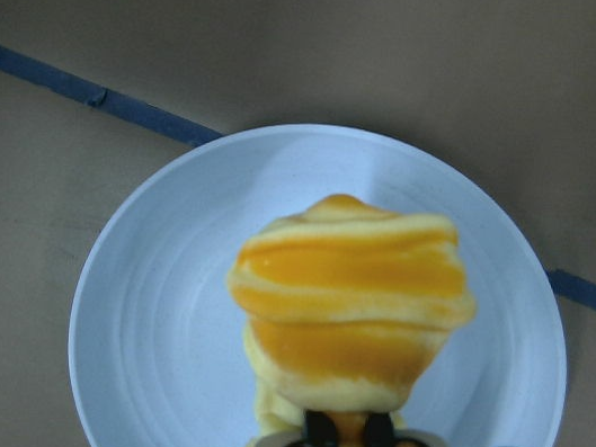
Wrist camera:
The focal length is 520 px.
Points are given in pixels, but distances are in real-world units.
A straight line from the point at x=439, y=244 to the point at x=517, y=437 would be 13 centimeters long.
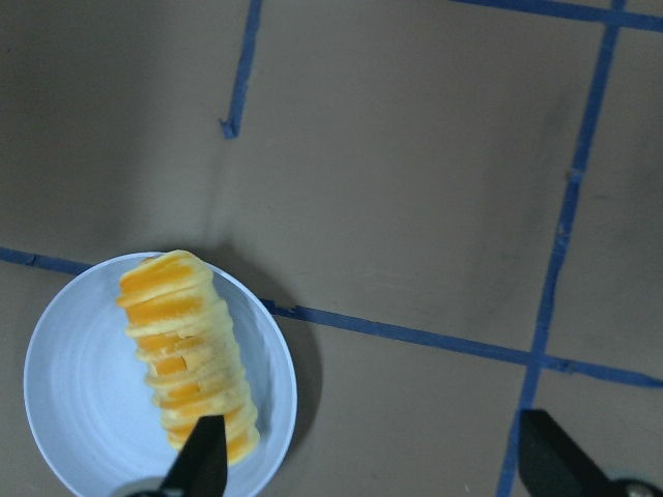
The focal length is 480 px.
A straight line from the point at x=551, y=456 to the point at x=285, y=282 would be 25 centimeters long.
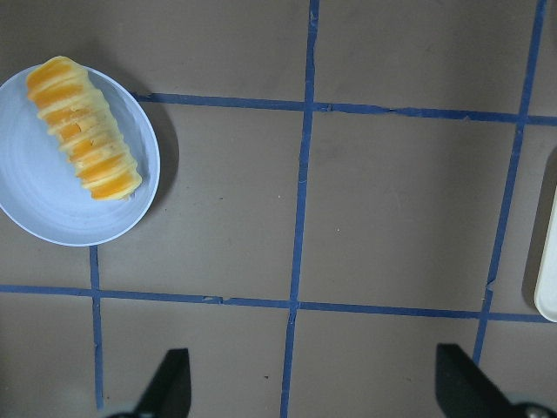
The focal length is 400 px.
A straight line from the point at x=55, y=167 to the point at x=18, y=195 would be 5 centimeters long.
